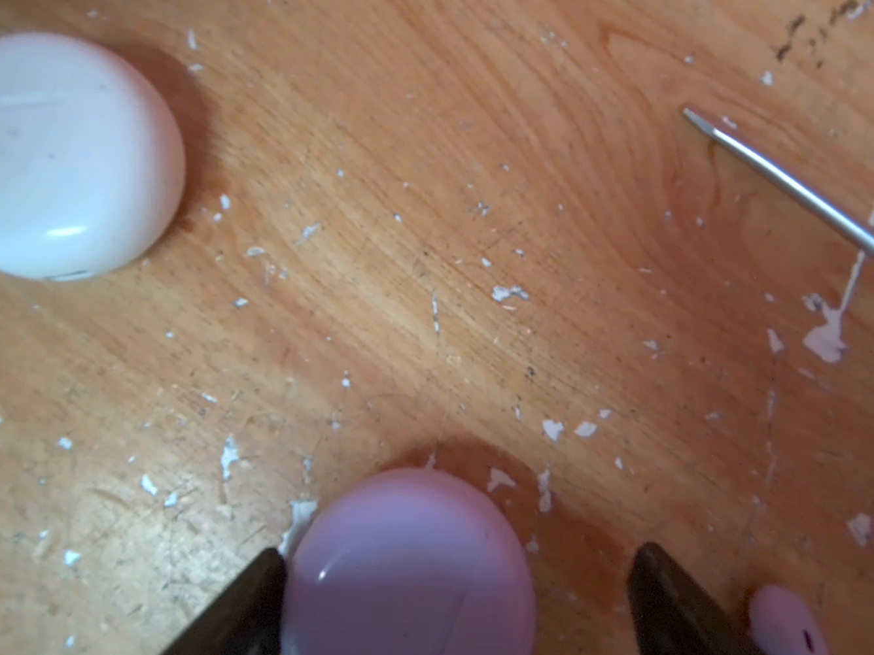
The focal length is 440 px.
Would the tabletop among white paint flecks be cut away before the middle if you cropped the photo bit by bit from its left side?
no
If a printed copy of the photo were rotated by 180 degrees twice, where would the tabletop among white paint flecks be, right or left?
right
